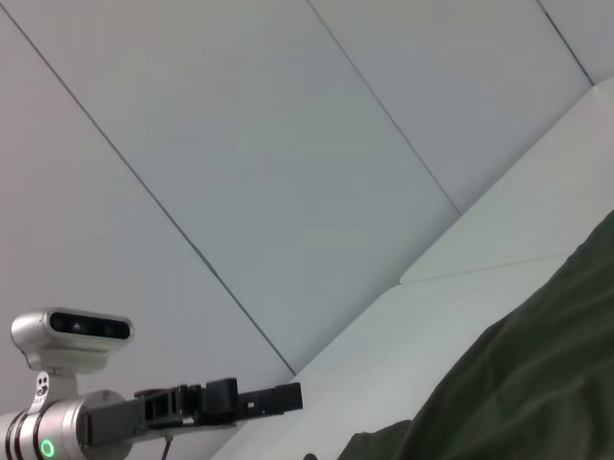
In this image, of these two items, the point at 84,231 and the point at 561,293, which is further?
the point at 84,231

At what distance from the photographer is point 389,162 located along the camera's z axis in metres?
1.029

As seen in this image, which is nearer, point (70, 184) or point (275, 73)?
point (70, 184)

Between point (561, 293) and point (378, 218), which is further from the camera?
point (378, 218)

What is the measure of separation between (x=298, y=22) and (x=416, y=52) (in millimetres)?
216

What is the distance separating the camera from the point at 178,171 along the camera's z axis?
89.3 centimetres

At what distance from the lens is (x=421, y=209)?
1040 millimetres

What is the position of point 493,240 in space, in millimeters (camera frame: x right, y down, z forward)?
(243, 13, 813)

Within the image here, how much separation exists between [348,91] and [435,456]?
69.3 cm

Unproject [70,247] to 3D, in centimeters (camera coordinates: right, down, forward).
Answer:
(-31.0, 2.3, 82.5)

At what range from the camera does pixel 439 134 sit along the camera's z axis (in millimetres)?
1073

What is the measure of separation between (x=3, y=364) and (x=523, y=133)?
911 millimetres

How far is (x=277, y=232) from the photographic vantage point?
3.064ft

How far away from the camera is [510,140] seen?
1.124 meters

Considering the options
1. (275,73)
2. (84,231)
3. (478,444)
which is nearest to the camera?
(478,444)

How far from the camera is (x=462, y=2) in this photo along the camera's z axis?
1.114 meters

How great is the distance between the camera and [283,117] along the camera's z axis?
967mm

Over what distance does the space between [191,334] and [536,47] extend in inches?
31.91

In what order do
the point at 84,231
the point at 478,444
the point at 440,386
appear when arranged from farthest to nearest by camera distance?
the point at 84,231
the point at 440,386
the point at 478,444

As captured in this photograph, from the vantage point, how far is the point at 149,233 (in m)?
0.865

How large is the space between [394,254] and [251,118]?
311mm

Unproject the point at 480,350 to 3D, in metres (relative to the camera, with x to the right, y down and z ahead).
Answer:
(0.150, 0.104, 0.540)

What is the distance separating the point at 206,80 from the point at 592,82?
734 millimetres
